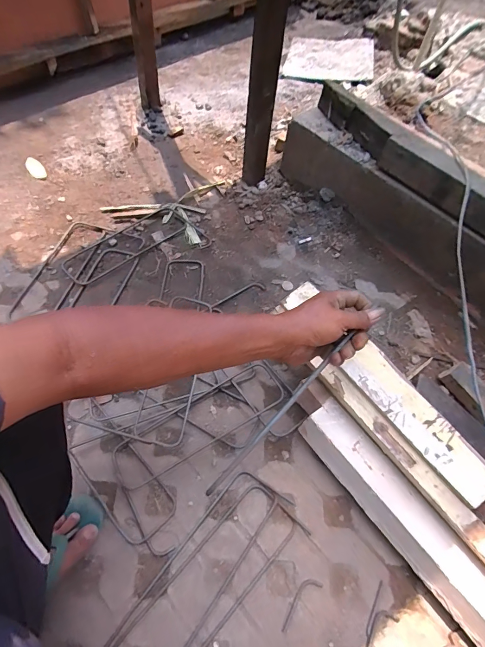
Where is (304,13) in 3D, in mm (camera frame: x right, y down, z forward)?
(307, -1539, 1772)

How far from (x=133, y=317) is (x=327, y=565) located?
549mm

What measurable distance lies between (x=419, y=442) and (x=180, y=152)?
3.600 ft

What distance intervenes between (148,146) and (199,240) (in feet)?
1.569

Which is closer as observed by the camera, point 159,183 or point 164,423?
point 164,423

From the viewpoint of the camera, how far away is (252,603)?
57.7 cm

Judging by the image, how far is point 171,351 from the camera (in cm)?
35.8

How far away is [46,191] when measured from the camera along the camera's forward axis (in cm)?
108.0

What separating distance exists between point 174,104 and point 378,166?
85.4 centimetres

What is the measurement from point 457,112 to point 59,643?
153.8 centimetres

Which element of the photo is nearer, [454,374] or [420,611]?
[420,611]

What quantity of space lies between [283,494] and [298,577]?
12.7cm

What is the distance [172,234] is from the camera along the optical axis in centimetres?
100.3

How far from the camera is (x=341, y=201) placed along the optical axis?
1023 mm

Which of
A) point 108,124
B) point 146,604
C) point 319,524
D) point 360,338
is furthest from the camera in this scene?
point 108,124

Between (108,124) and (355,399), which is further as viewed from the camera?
(108,124)

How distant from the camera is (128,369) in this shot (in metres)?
0.341

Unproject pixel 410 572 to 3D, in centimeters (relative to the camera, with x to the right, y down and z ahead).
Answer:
(28.7, 42.5, 61.1)

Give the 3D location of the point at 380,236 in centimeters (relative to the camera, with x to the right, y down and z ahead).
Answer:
(38.1, -24.1, 98.6)

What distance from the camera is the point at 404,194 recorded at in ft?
2.870

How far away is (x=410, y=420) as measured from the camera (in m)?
0.609

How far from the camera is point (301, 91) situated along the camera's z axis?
140.0 cm

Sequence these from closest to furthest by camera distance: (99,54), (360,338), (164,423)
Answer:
(360,338) < (164,423) < (99,54)
